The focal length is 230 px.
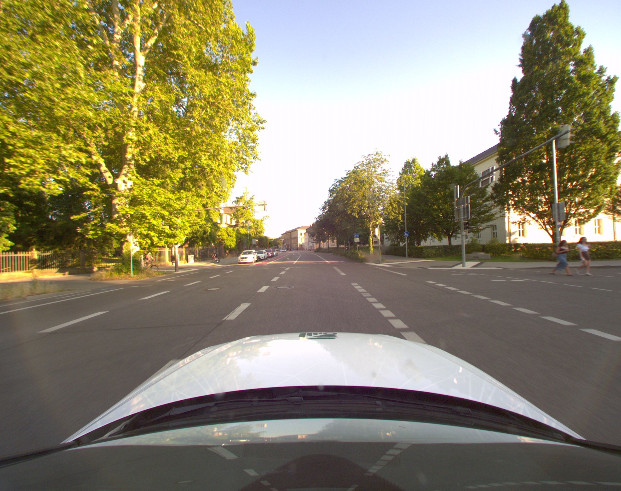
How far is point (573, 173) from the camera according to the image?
17.6 metres

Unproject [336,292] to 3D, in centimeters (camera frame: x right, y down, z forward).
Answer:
(70, 157, 768)

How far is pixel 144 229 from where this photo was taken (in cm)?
1599

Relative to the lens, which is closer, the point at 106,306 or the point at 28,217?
the point at 106,306

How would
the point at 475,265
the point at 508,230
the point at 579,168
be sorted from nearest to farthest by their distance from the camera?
the point at 475,265 < the point at 579,168 < the point at 508,230

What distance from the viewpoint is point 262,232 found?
74.1 m

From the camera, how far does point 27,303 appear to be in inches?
334

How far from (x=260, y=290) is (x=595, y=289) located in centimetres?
1067

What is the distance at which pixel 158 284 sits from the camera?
1213cm

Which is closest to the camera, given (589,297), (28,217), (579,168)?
(589,297)

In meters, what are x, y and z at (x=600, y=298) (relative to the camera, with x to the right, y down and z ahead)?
(7.58, 1.42, 6.17)

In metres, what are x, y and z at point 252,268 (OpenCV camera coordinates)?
(-5.19, 2.03, 19.37)

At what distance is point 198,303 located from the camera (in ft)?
22.3

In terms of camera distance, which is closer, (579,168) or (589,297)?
(589,297)

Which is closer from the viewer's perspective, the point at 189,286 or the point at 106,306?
the point at 106,306

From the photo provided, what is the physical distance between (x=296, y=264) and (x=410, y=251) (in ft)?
43.8

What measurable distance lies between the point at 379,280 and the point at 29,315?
11286 mm

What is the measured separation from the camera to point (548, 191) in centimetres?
1859

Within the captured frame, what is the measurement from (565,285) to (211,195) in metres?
25.9

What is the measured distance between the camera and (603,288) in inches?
289

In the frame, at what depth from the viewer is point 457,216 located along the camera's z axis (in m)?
17.1

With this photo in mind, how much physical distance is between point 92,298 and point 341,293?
9179 millimetres

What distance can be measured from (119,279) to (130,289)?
5.96 m
